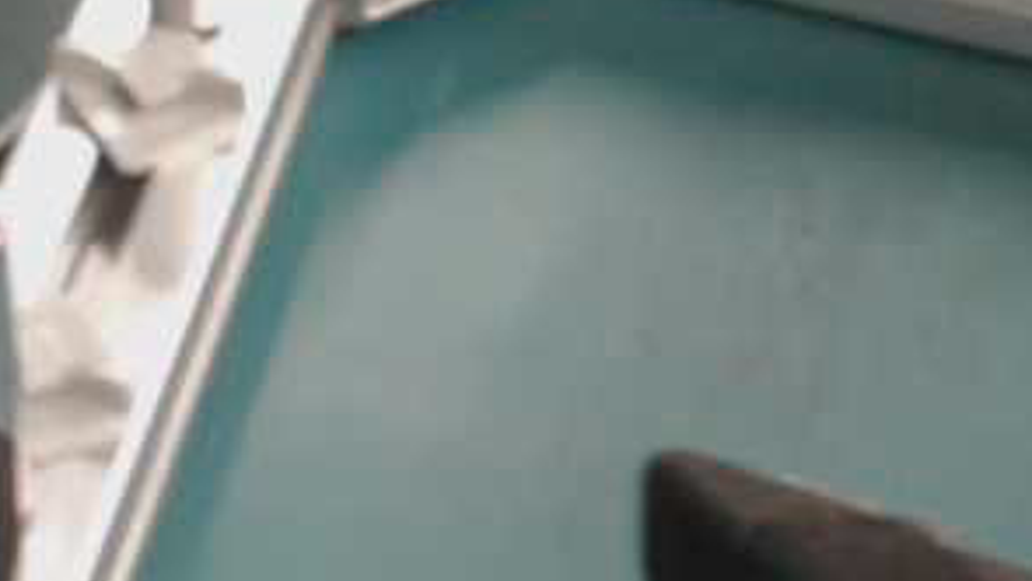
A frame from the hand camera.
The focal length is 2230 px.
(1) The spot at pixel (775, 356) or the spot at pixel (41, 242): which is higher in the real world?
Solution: The spot at pixel (41, 242) is higher.
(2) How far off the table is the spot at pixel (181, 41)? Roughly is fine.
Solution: It's 33 mm up.
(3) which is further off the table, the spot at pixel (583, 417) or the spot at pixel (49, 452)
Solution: It's the spot at pixel (49, 452).
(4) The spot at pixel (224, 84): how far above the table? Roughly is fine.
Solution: It's 35 mm up.
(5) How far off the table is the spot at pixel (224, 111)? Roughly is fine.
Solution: Its height is 32 mm.
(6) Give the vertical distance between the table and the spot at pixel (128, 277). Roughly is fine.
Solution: Its height is 30 mm.
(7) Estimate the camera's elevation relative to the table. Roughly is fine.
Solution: It's 250 mm up.
